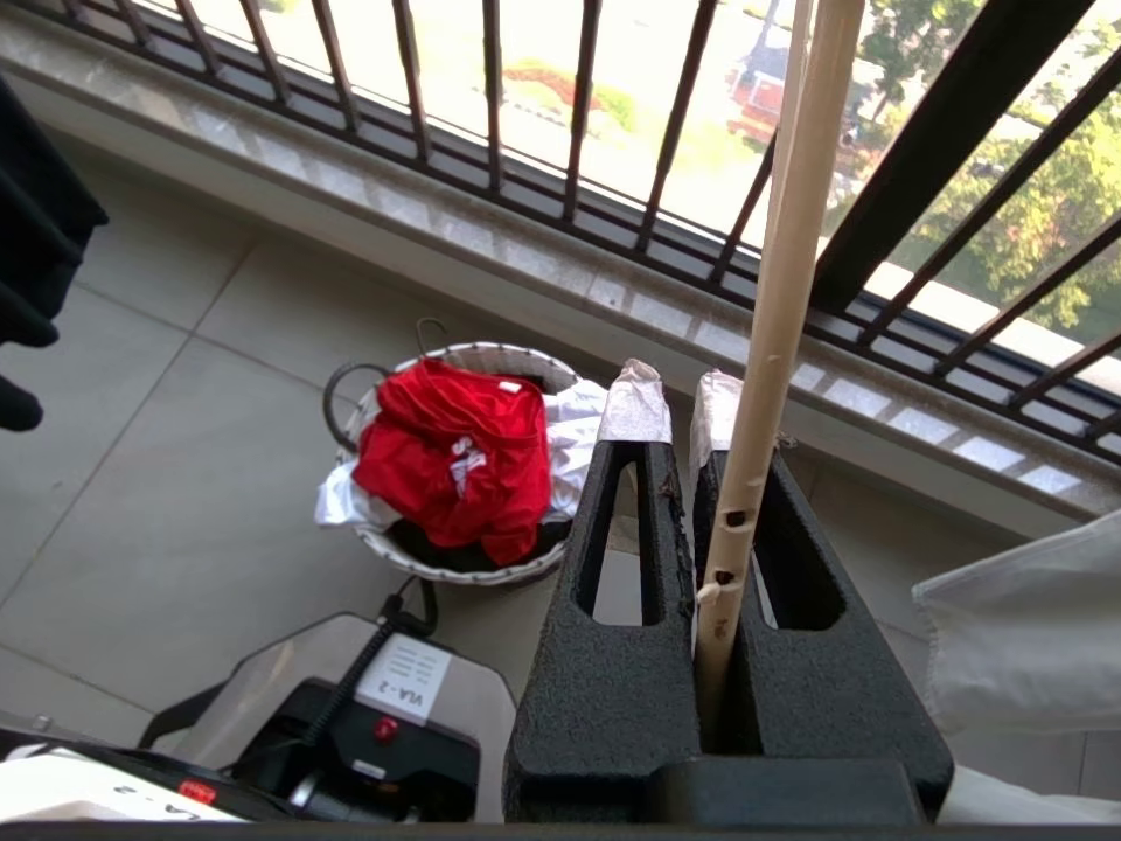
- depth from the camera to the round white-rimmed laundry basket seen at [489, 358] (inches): 44.9
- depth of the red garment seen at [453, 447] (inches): 39.7
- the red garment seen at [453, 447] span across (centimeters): 26.3
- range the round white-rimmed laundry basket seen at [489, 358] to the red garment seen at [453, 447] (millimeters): 187
